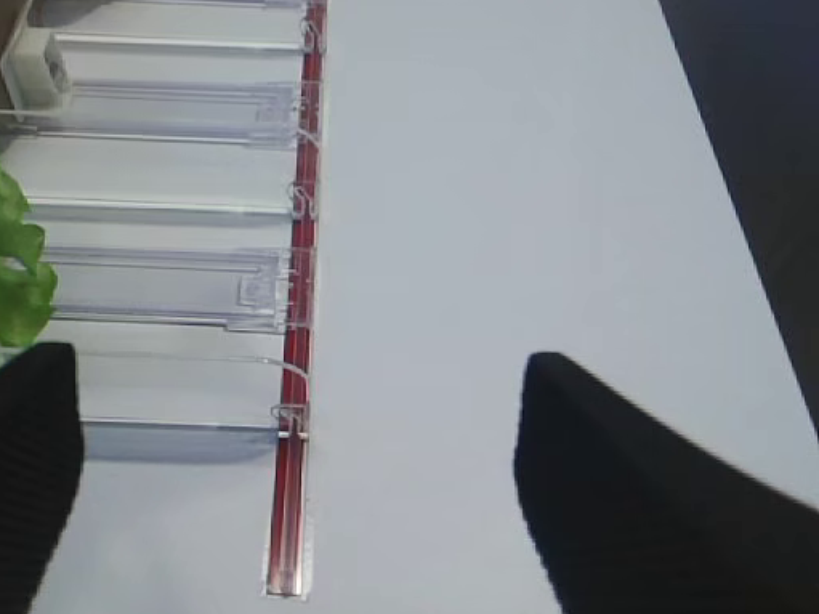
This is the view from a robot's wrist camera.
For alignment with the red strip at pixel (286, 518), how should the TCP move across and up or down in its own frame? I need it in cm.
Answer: left by 0.8 centimeters, then down by 13.5 centimeters
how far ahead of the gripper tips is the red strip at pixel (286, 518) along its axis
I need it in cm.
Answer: 12.0 centimeters
